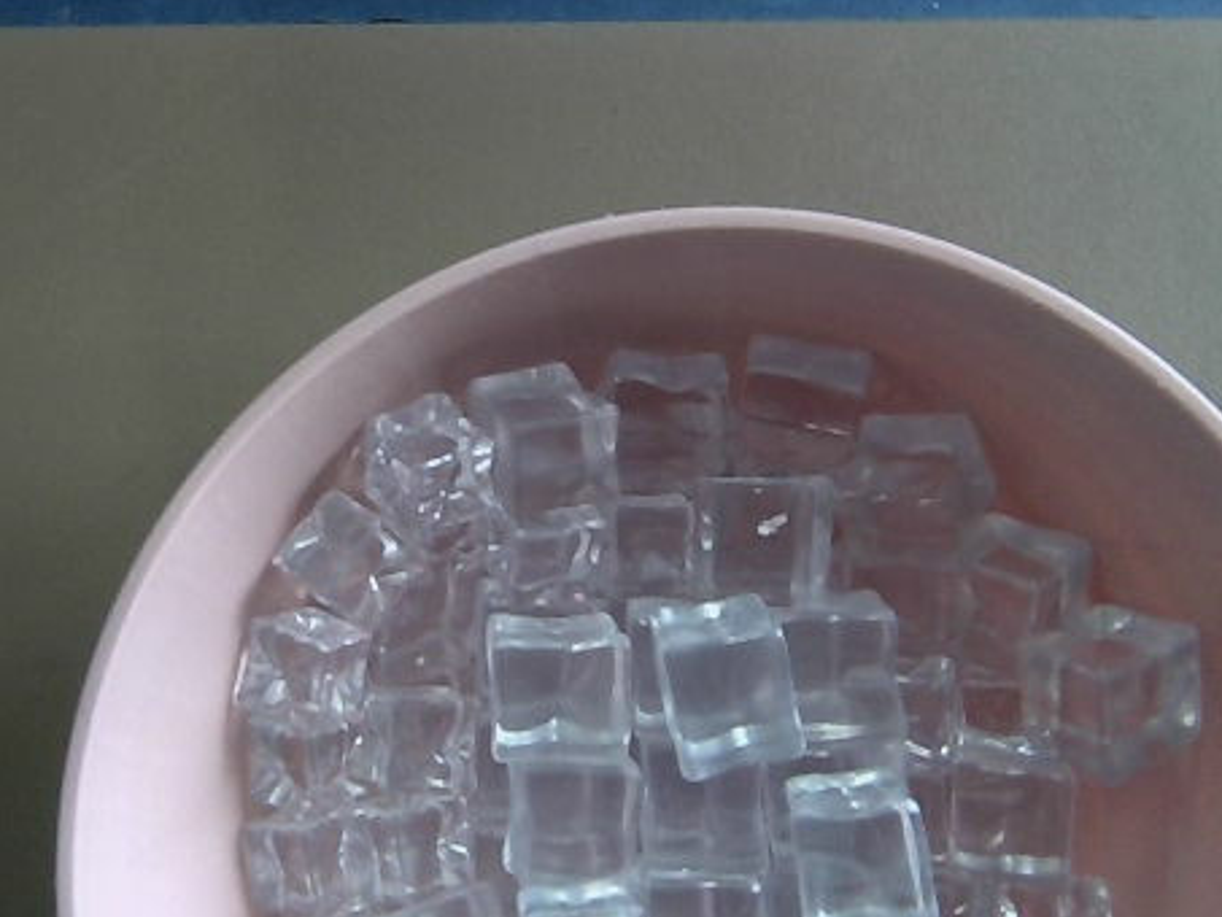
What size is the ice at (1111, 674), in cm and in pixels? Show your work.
Actual span ~ 3.2 cm
Edge pixels: (1111, 605), (1111, 780)
Span in the image = 780 - 605 = 175 px
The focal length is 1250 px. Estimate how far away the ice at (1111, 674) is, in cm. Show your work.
Distance from the camera = focal length * actual span / span in the image = 1250 * 3.2 / 175 = 22.9 cm
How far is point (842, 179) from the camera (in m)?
0.286
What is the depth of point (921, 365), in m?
0.224
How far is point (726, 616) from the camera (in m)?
0.227
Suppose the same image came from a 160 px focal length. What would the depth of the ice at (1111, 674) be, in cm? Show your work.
Distance from the camera = focal length * actual span / span in the image = 160 * 3.2 / 175 = 2.9 cm
